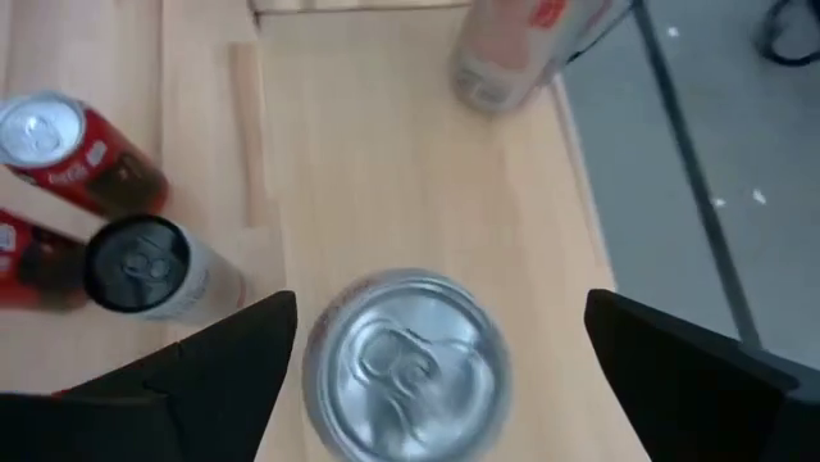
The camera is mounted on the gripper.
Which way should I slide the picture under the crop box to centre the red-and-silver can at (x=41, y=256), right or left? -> Right.
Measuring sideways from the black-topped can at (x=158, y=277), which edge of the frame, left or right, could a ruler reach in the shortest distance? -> Left.
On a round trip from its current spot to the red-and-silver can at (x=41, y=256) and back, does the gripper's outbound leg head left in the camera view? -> Yes.
